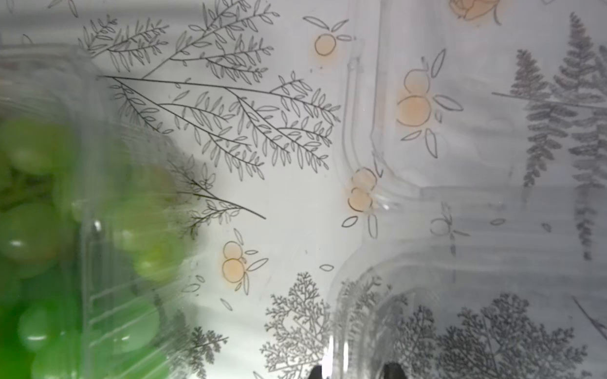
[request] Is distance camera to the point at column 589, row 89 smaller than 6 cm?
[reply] No.
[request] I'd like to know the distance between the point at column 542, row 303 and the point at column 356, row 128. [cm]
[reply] ~8.9 cm
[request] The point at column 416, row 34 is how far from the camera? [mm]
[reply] 119 mm, roughly.
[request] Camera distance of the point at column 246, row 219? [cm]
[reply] Close to 14.2 cm.
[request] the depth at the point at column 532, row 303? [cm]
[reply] About 10.4 cm.
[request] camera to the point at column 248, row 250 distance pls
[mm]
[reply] Depth: 141 mm.
